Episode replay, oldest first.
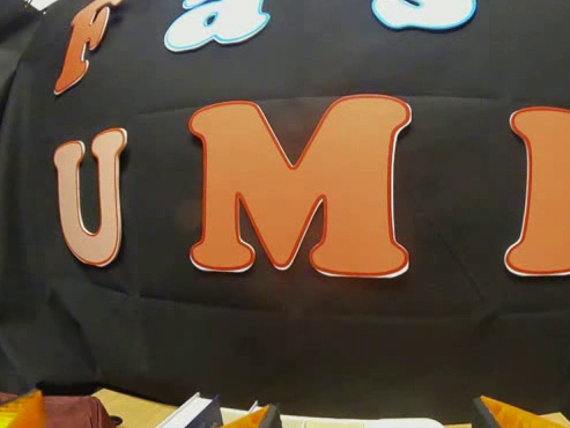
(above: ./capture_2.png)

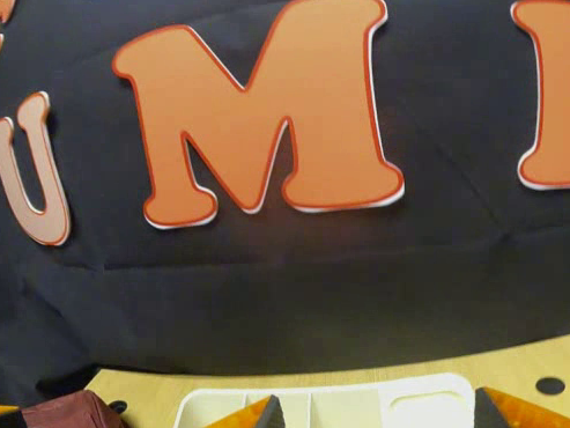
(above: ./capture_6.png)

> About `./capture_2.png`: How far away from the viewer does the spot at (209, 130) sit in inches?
23.6 inches.
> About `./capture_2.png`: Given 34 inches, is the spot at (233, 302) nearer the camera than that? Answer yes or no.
Yes.
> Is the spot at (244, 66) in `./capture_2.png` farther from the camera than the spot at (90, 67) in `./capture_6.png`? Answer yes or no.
Yes.
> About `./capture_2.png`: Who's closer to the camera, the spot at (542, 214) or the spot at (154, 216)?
The spot at (542, 214).
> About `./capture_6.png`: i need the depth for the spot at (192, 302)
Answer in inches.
23.0 inches.
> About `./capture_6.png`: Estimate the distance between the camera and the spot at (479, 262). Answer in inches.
17.7 inches.
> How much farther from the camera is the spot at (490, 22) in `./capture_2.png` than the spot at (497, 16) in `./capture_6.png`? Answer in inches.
5.6 inches.
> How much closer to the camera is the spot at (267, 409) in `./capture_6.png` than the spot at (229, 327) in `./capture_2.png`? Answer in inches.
19.6 inches.
